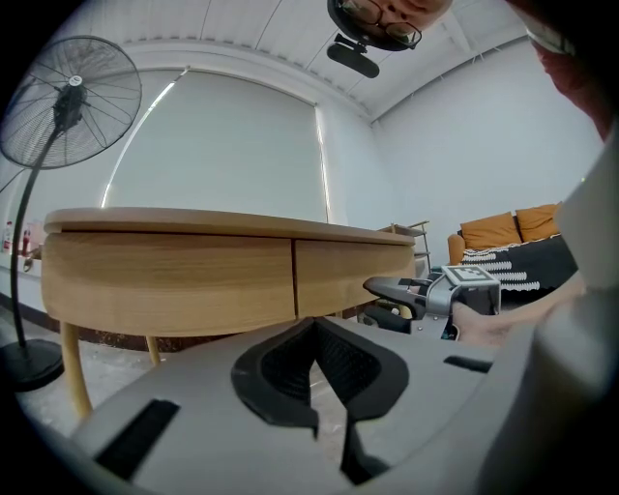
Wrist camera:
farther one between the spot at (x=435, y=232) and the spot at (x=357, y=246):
The spot at (x=435, y=232)
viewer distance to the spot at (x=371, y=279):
22.9 cm
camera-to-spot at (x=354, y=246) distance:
26.7 cm
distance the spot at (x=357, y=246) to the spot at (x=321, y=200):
111.9 cm
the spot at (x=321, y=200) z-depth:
130.8 cm
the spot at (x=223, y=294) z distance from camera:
14.9 cm
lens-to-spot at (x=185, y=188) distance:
72.5 cm
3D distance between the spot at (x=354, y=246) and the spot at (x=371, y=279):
7.1 cm
